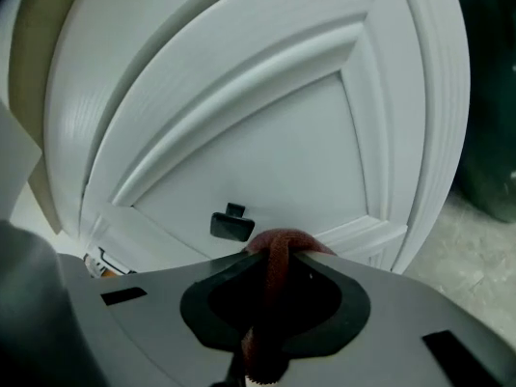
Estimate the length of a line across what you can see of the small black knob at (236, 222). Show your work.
Real size ≈ 3.3 cm
Opposite edges: (211, 217), (254, 226)
Apparent size = √((254 - 211)² + (226 - 217)²) = 44 px
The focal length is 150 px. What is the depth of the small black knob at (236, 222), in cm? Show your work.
Distance = focal length · real size / apparent size = 150 · 3.3 / 44 = 11.2 cm
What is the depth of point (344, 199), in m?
0.100
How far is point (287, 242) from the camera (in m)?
0.097
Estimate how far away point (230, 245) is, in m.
0.133
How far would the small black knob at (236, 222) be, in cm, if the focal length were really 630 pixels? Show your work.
Distance = focal length · real size / apparent size = 630 · 3.3 / 44 = 47.2 cm
